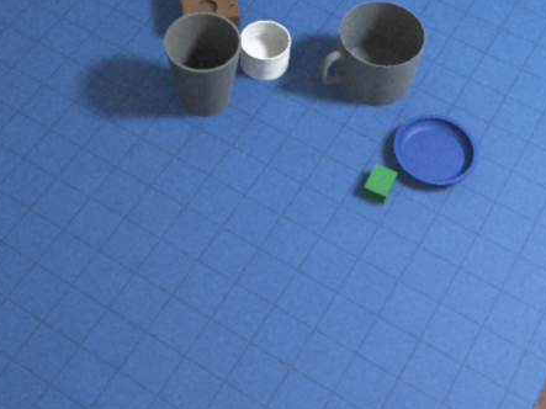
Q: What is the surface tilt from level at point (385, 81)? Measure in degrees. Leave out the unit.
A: 88
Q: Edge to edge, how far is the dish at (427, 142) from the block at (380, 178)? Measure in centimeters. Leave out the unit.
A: 0.9
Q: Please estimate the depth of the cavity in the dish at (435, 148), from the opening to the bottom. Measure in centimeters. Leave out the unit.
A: 1.2
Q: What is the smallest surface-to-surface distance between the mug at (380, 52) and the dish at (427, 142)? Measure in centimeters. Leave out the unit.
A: 3.5
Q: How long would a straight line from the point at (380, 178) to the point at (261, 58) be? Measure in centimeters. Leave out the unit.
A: 19.3
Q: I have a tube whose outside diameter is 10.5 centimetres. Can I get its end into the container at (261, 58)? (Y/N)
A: N
